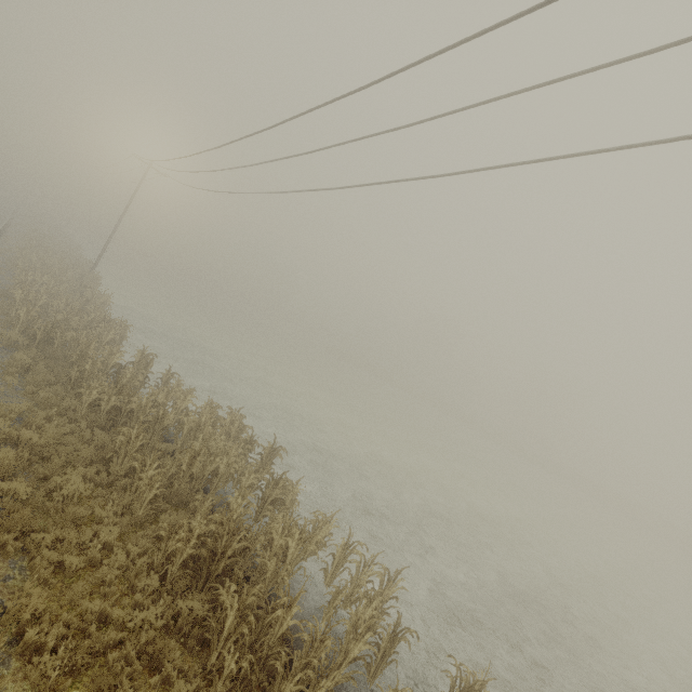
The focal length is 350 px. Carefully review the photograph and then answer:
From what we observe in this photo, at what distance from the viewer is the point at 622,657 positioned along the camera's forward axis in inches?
544

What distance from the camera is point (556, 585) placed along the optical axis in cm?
1731

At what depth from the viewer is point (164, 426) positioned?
39.8ft

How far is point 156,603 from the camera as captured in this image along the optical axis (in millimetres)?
7176

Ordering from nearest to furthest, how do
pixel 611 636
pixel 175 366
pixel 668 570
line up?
pixel 611 636 < pixel 175 366 < pixel 668 570

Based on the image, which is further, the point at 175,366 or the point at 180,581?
the point at 175,366

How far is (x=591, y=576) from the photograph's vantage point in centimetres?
2083

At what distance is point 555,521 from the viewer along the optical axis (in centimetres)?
2958

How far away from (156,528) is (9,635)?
10.6 ft

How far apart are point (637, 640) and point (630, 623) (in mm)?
1661

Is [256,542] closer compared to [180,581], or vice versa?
[180,581]

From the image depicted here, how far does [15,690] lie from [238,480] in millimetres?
7488

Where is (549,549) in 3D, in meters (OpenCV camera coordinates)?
(12.92, 12.92, 21.94)

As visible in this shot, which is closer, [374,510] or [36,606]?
[36,606]

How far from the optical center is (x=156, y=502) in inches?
374

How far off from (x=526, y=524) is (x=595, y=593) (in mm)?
6129

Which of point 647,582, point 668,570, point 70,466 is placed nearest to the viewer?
point 70,466

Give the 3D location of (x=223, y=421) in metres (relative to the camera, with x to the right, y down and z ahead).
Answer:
(-4.76, 2.92, 13.43)

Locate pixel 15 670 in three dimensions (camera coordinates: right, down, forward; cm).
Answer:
(-499, 491, 523)
